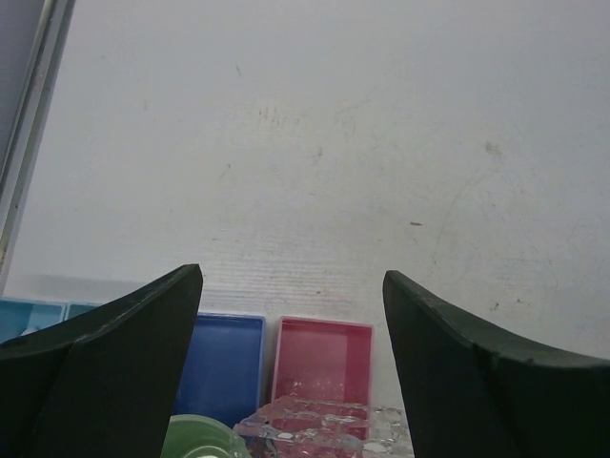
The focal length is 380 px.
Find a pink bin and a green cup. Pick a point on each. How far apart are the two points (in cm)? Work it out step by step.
Pink bin: at (322, 357), depth: about 34.6 cm
Green cup: at (193, 436), depth: about 21.4 cm
Offset in the image plane: about 8.1 cm
Depth offset = 34.6 - 21.4 = 13.2 cm
Straight-line distance = sqrt(offset in the image plane^2 + depth offset^2) = sqrt(8.1^2 + 13.2^2) = 15.5 cm
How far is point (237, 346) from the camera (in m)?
0.34
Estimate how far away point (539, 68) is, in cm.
44.7
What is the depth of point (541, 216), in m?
0.40
